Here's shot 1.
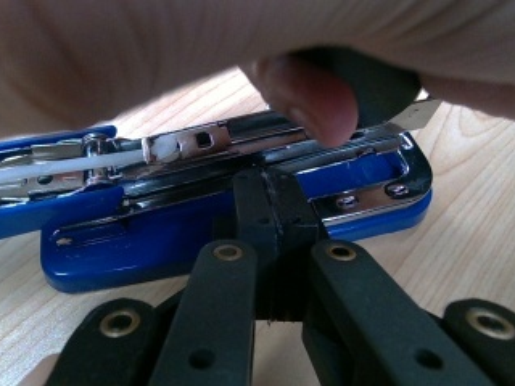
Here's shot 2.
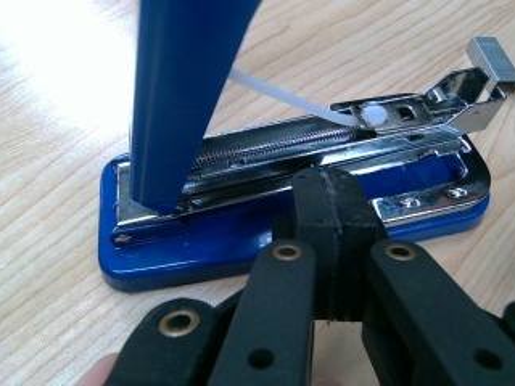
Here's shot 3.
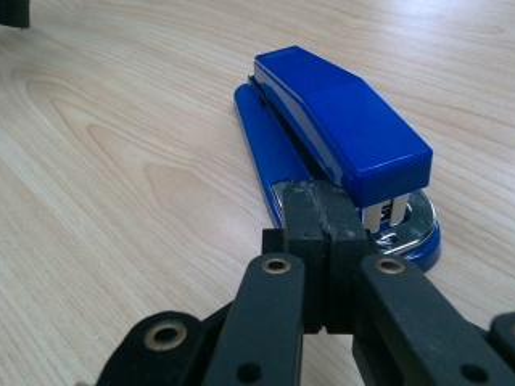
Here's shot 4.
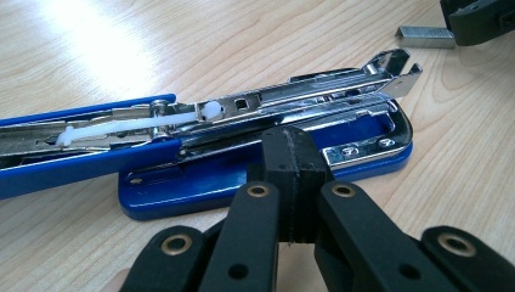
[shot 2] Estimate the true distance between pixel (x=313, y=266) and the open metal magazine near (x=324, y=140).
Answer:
Approx. 0.053 metres.
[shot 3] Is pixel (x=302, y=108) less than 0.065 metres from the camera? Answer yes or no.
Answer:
No.
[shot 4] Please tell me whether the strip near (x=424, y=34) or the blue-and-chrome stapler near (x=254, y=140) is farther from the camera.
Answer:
The strip.
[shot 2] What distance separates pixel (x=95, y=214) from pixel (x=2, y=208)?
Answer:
Approx. 0.033 metres.
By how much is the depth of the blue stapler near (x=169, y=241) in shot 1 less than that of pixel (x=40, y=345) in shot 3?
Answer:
0.027 metres.
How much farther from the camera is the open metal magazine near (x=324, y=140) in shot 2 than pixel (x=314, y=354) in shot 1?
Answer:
0.032 metres.
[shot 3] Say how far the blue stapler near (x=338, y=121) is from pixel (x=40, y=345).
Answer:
Approx. 0.131 metres.
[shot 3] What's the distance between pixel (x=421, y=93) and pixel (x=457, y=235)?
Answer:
Approx. 0.093 metres.
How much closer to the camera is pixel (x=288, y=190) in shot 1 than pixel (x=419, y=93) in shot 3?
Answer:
0.100 metres.
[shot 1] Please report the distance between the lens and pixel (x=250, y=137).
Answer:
Approx. 0.104 metres.
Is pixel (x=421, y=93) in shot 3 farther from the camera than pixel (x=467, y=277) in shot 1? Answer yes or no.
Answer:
Yes.
